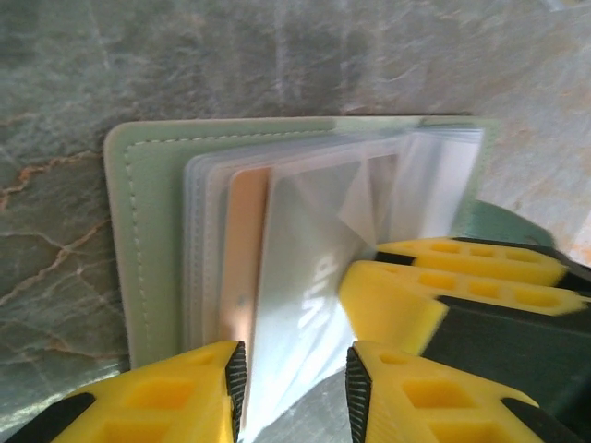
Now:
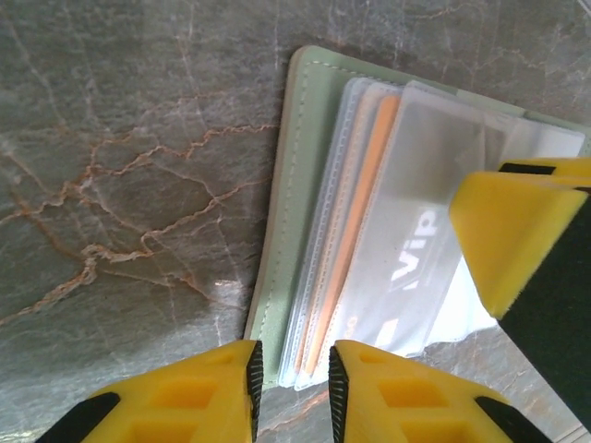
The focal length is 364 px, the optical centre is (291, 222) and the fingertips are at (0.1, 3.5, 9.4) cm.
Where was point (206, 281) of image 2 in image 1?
[84, 339]
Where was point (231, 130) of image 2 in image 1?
[61, 161]
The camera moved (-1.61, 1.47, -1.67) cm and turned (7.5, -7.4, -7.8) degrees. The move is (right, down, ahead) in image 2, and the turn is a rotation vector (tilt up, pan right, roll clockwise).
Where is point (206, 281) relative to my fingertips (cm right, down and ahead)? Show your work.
Match in image 1: (84, 339)
Lens distortion: small
Corrected for the turn = (84, 339) rotated by (-7.5, 7.4, 7.8) degrees = (118, 358)
Shift in x = 118 - 206 = -88 px
Pixels from centre = 118 - 291 = -173 px
Depth = (focal length · move right - pixels from centre · move ahead) / shift = (364 · (-1.61) - (-173) · (-1.67)) / (-88) = (-586.04 - 288.91) / (-88) = -874.95 / (-88) = 9.9 cm
Right of the camera = (x - centre x) · depth / focal length = (206 - 291) · 9.9 / 364 = -2.3 cm
Down from the camera = (y - centre y) · depth / focal length = (281 - 222) · 9.9 / 364 = 1.6 cm
From the fingertips = (right, down, depth) - fingertips = (-2.3, 1.6, 9.9) - (0.1, 3.5, 9.4) = (-2.4, -1.9, 0.5) cm
Would closing now pinch that exact spot? maybe
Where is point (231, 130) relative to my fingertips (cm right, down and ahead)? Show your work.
Match in image 1: (61, 161)
Lens distortion: small
Corrected for the turn = (61, 161) rotated by (-7.5, 7.4, 7.8) degrees = (131, 187)
Shift in x = 131 - 231 = -100 px
Pixels from centre = 131 - 291 = -160 px
Depth = (focal length · move right - pixels from centre · move ahead) / shift = (364 · (-1.61) - (-160) · (-1.67)) / (-100) = (-586.04 - 267.2) / (-100) = -853.24 / (-100) = 8.5 cm
Right of the camera = (x - centre x) · depth / focal length = (231 - 291) · 8.5 / 364 = -1.4 cm
Down from the camera = (y - centre y) · depth / focal length = (130 - 222) · 8.5 / 364 = -2.1 cm
From the fingertips = (right, down, depth) - fingertips = (-1.4, -2.1, 8.5) - (0.1, 3.5, 9.4) = (-1.5, -5.6, -0.9) cm
Would closing now pinch that exact spot? no
